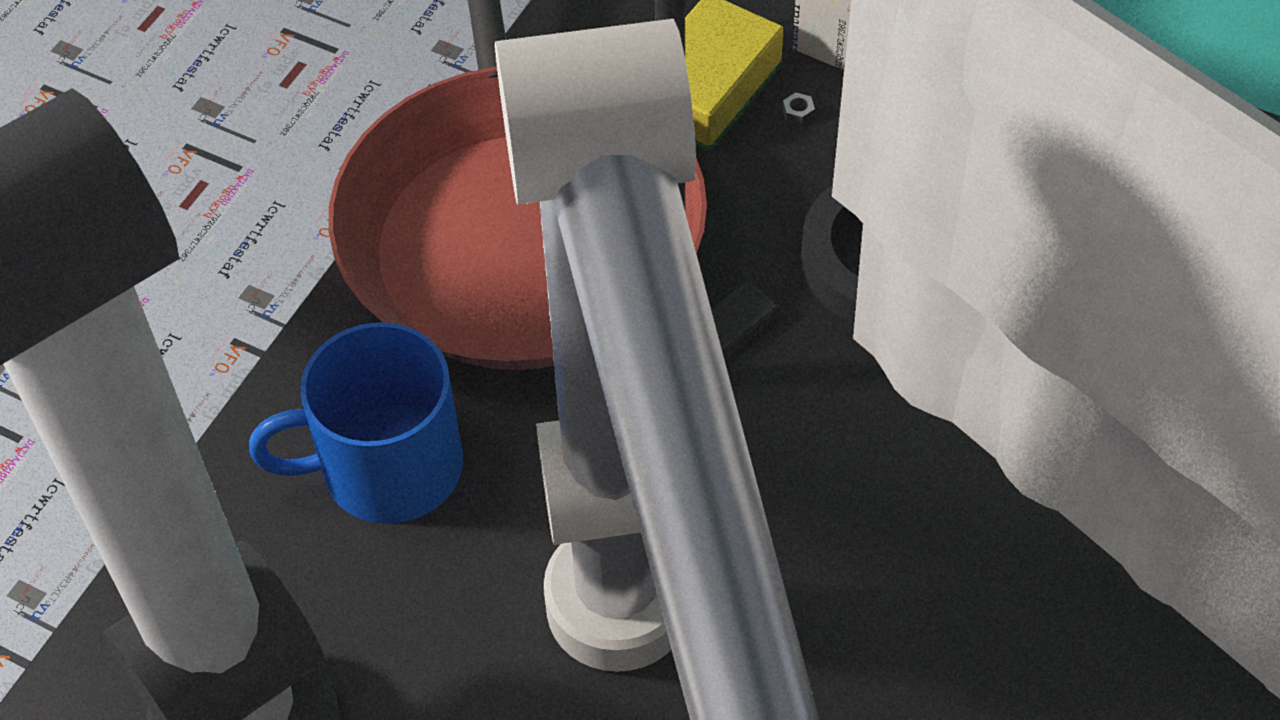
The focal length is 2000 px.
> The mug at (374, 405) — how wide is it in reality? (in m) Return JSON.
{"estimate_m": 0.11}
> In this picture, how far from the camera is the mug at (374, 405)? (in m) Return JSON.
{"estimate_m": 1.23}
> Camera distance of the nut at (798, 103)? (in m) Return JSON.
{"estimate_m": 1.36}
